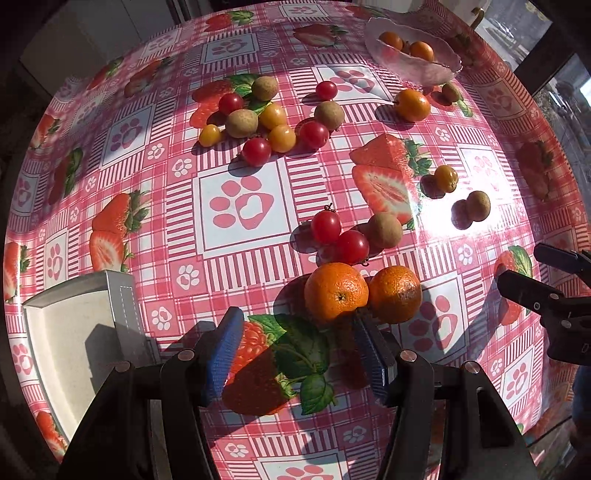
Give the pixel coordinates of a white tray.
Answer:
[70, 332]

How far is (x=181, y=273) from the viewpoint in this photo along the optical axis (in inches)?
6.21

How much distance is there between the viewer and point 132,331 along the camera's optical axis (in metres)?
0.13

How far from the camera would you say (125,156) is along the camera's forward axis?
0.576 feet

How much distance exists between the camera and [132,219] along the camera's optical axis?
16.5cm

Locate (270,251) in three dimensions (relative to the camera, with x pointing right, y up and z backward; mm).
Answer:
(-19, 0, -161)

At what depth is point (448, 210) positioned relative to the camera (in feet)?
0.55

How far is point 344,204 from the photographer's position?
16.8 cm

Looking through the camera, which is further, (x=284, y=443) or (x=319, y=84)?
(x=319, y=84)

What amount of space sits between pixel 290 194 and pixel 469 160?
0.20 metres

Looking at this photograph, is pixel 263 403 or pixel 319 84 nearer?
pixel 263 403

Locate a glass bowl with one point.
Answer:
[443, 66]

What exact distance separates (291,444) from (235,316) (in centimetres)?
12.8

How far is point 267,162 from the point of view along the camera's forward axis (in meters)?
0.17

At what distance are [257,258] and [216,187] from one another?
0.07m

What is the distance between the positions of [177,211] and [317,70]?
0.683 feet

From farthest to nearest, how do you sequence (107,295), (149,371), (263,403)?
(263,403)
(107,295)
(149,371)

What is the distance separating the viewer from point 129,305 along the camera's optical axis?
137 mm

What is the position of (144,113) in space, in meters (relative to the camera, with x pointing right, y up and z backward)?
(-0.177, 0.160, -0.185)
